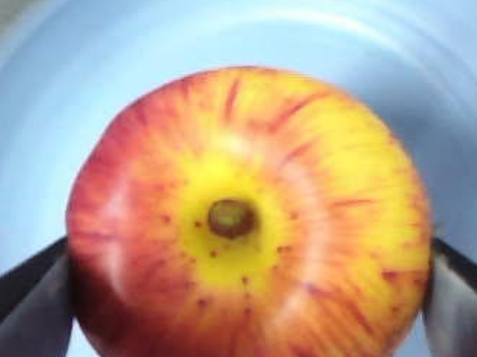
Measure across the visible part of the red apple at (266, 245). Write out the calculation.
Physical size: about 6.4 cm
Edge pixels: (74, 263), (429, 230)
Size in the image = sqrt((429 - 74)^2 + (263 - 230)^2) = 357 px
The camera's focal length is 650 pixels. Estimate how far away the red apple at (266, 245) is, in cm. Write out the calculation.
Depth = focal length * physical size / size in the image = 650 * 6.4 / 357 = 11.7 cm
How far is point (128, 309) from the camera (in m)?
0.112
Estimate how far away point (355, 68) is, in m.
0.215
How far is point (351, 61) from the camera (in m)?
0.217
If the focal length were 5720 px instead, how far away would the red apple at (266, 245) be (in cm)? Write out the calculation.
Depth = focal length * physical size / size in the image = 5720 * 6.4 / 357 = 102.5 cm
